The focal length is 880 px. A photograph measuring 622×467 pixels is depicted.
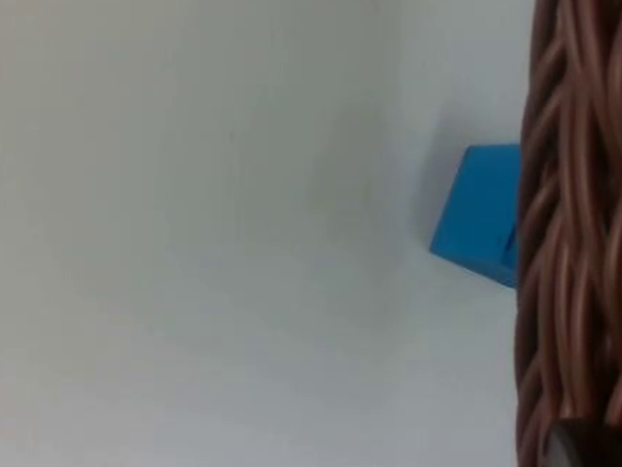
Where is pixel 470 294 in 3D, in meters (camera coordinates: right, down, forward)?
(0.071, 0.027, 0.392)

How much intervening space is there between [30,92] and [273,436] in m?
0.163

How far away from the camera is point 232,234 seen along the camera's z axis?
34.3 cm

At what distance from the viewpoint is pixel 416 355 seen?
38.2 centimetres

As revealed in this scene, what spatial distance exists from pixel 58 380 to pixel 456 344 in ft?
0.565

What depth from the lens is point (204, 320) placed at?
34.0 cm

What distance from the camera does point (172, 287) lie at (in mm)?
334

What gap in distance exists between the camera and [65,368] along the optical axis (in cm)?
31.9

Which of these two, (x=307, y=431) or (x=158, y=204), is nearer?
(x=158, y=204)

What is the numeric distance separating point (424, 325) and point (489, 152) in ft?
0.261

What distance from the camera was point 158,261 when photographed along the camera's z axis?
0.331m

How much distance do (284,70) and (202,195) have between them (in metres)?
0.060

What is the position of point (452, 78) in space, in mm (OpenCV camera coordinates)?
(61, -67, 381)

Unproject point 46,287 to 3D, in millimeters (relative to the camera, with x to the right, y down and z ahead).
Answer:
(-95, 19, 314)

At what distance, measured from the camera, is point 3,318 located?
0.309 m

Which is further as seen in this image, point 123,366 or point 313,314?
point 313,314

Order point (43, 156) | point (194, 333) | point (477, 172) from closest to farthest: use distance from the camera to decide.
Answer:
point (43, 156), point (194, 333), point (477, 172)

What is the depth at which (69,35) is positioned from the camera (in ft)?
1.025

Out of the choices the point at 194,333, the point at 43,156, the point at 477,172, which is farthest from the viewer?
the point at 477,172

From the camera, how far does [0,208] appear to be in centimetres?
30.6

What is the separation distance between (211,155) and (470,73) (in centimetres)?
12.4

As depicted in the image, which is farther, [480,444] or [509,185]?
[480,444]
